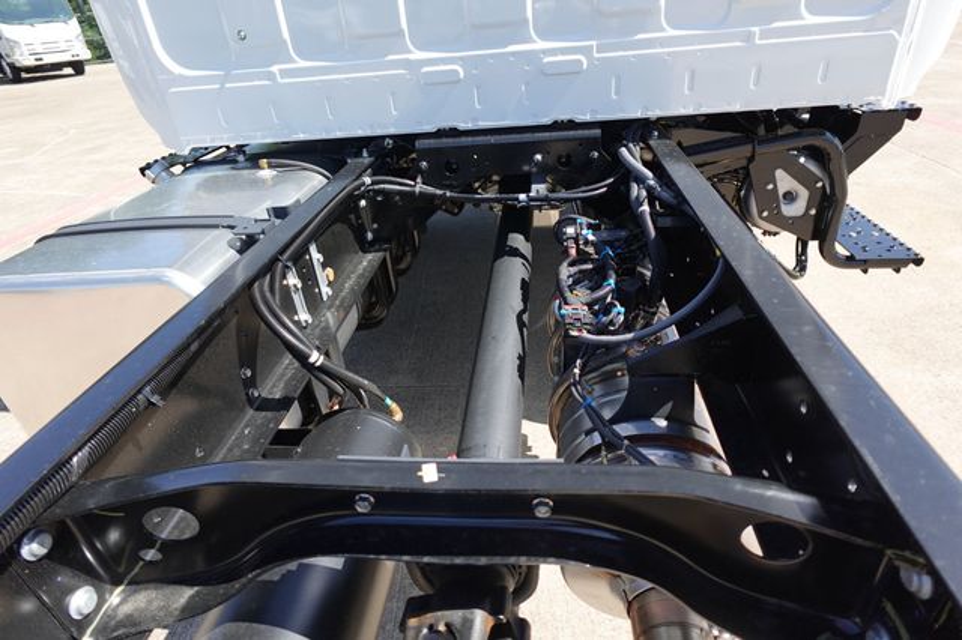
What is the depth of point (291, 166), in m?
1.506
